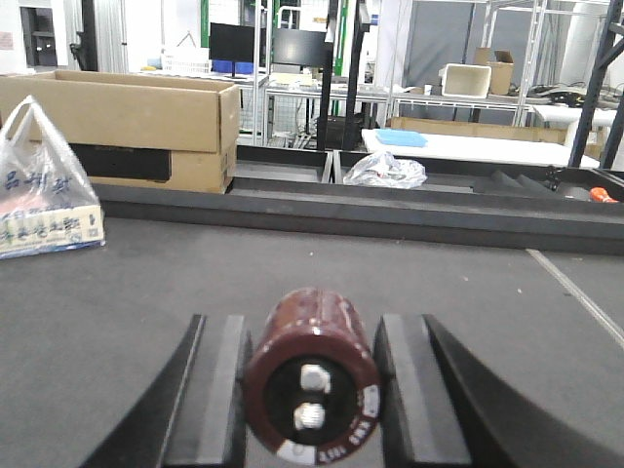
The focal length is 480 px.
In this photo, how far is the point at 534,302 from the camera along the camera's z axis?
83.0 centimetres

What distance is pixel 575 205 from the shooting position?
49.44 inches

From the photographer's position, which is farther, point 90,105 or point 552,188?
point 552,188

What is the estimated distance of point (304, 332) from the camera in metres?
0.10

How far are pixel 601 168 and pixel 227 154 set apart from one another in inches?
64.05

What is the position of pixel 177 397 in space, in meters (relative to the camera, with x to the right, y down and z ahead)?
(-0.024, 0.032, 0.088)

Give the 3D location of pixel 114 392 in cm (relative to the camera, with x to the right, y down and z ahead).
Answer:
(-22.7, 20.3, 56.4)

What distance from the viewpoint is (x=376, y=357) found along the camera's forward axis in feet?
0.35

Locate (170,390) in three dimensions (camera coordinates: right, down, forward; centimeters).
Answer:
(-2.6, 3.2, 8.9)

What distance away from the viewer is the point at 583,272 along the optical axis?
952 millimetres

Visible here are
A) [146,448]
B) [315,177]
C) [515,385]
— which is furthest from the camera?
[315,177]

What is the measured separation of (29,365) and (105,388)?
11.0 centimetres

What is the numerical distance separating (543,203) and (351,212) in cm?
57.0

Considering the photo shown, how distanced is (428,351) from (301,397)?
0.03m

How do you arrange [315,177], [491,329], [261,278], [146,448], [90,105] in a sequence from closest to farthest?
[146,448] < [491,329] < [261,278] < [90,105] < [315,177]

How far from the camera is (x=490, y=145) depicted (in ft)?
7.71

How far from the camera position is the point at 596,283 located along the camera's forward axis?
0.91 metres

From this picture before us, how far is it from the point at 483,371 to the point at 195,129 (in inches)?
38.64

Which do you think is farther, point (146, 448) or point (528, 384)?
point (528, 384)

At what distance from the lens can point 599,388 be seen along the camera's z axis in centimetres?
62.7

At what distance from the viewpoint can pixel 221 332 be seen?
0.11 meters

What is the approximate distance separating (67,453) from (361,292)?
0.48 meters

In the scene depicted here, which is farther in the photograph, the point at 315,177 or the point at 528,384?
the point at 315,177
